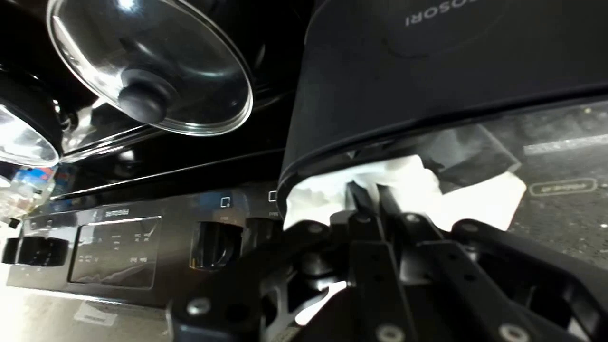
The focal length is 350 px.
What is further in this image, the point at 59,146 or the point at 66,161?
the point at 66,161

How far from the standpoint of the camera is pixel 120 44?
0.349 metres

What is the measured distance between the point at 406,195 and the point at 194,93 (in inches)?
10.99

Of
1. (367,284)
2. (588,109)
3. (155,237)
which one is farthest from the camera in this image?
(155,237)

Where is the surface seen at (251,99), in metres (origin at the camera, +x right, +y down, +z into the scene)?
(-0.056, -0.074, 0.355)

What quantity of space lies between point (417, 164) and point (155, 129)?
57.2 centimetres

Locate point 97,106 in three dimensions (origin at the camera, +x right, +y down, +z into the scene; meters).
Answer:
(-0.386, -0.121, 0.646)

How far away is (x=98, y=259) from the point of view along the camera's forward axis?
519 mm

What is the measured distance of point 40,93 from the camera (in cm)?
58.1

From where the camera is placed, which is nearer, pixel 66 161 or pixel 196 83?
pixel 196 83

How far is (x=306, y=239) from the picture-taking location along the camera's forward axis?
0.114 metres

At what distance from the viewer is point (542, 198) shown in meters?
0.156

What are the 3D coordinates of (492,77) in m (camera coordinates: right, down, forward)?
(0.071, -0.036, 0.133)

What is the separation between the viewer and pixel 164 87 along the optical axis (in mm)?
324

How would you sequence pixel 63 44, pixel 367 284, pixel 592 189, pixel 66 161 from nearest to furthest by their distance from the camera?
pixel 367 284
pixel 592 189
pixel 63 44
pixel 66 161

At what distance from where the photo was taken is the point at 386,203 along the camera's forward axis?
14.7cm

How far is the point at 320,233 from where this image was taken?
120 millimetres

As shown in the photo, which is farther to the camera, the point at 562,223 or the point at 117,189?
the point at 117,189

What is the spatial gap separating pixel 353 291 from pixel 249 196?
1.036 feet

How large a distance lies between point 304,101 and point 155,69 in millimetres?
187

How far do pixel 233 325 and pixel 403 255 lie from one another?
67 millimetres

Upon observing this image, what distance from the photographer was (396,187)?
15.8 centimetres

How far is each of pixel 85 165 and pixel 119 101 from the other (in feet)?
1.933
